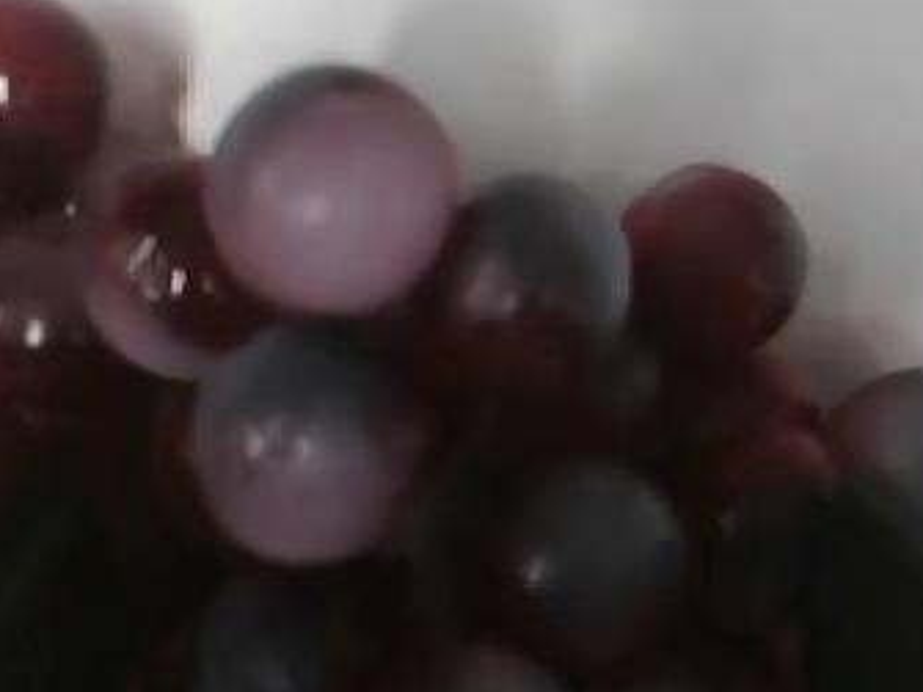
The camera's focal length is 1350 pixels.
Q: What's the left-right separation from the fingertips to the grape at x=309, y=453, in centimetres? Round it.
A: 1 left
